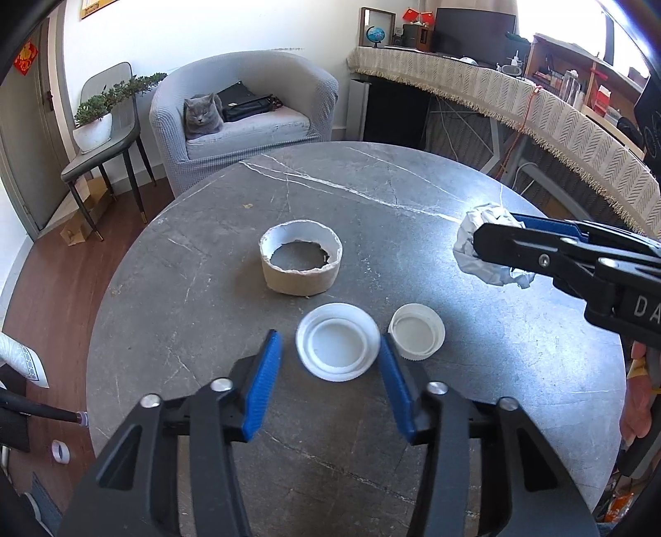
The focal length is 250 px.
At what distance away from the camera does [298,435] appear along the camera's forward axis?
0.098m

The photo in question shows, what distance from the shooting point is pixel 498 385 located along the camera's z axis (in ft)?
0.368

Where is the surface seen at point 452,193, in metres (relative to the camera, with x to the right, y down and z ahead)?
(0.132, -0.085, 0.239)

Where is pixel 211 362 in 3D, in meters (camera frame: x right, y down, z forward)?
(-0.061, 0.047, 0.118)

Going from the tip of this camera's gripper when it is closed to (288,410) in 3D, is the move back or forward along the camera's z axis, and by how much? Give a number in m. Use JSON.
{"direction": "back", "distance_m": 0.025}

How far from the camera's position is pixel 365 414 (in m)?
0.106

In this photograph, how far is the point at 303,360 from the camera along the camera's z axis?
0.118 metres

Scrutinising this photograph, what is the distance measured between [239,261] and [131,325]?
0.287 feet

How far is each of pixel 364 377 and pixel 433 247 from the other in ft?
0.375

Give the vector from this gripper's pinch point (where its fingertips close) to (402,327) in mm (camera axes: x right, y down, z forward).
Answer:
(42, -4, 7)

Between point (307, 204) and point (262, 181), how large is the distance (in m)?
0.061

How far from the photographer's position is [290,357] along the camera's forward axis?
0.123 metres

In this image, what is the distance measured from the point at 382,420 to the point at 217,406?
0.077 m

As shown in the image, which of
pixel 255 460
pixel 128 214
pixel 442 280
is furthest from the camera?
pixel 128 214

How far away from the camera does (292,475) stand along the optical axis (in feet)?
0.279

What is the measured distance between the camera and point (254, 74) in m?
0.937

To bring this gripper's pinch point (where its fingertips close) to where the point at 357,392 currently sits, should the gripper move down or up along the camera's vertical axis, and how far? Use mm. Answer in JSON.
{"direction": "down", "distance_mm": 23}

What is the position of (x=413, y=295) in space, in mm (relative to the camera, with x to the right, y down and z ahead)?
(53, 14, 152)

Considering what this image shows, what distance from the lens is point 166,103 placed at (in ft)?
1.881

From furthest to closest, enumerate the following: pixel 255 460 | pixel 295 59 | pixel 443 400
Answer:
pixel 295 59 → pixel 255 460 → pixel 443 400

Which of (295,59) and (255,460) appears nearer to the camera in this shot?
(255,460)

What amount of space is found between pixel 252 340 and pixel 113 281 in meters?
0.130

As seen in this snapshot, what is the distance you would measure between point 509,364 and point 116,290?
273 millimetres

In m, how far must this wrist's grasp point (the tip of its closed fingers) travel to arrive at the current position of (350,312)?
0.019

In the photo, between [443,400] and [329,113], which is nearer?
[443,400]

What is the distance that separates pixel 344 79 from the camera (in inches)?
49.14

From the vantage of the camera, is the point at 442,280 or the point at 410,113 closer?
the point at 442,280
